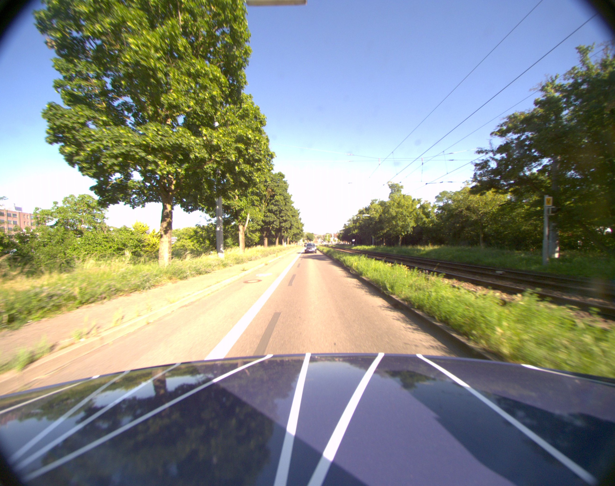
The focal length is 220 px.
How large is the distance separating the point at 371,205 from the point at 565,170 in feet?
141

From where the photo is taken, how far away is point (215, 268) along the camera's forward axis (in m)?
12.2

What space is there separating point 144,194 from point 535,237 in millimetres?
39403

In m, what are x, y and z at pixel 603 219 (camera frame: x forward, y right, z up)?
(12.94, 17.68, 1.57)

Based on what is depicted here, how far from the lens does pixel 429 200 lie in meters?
40.9

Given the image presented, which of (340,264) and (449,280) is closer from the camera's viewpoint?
(449,280)

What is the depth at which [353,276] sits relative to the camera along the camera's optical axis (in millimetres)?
10008

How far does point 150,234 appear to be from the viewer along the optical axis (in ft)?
121

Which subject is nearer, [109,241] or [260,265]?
[260,265]

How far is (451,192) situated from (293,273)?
4910cm

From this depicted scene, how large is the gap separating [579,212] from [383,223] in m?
39.0

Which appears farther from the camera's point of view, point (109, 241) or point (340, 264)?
point (109, 241)

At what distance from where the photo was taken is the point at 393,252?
25.9 m

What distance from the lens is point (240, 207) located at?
768 inches

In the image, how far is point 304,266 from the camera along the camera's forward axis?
1521 centimetres

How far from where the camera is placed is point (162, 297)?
21.7ft

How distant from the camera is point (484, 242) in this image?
29.7 metres

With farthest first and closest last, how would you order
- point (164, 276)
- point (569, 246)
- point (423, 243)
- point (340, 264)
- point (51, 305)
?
point (423, 243) → point (569, 246) → point (340, 264) → point (164, 276) → point (51, 305)

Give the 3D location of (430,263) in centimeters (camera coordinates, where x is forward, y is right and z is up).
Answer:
(1598, 900, -133)

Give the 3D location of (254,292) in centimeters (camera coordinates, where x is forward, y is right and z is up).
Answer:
(765, -193, -167)

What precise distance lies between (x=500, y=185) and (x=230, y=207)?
24266 millimetres

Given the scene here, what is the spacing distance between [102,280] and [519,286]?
45.0 feet

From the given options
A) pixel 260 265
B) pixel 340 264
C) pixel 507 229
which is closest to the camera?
pixel 340 264
